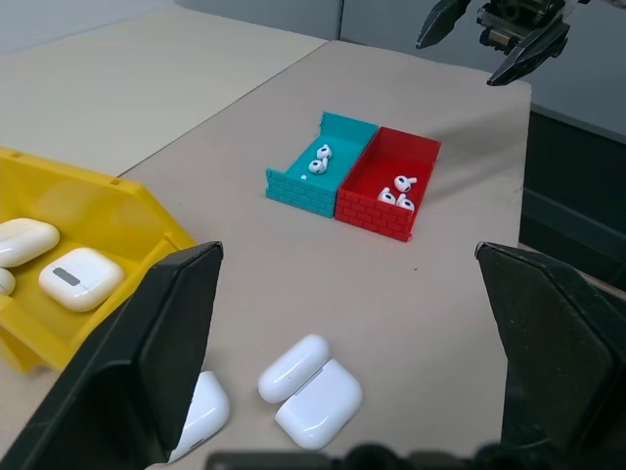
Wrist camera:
The photo places the point at (342,166) at a depth of 0.41 m.
Along the optical axis, the point at (261,129) is offset behind the point at (305,222) by 0.12 m.
Relative to the camera, the point at (525,307) sits at a depth of 0.08 m.
Relative to the camera, the point at (482,422) sits at a depth of 0.23 m.
Taking depth into account, the point at (305,222) and the point at (525,307) are 0.28 m apart.
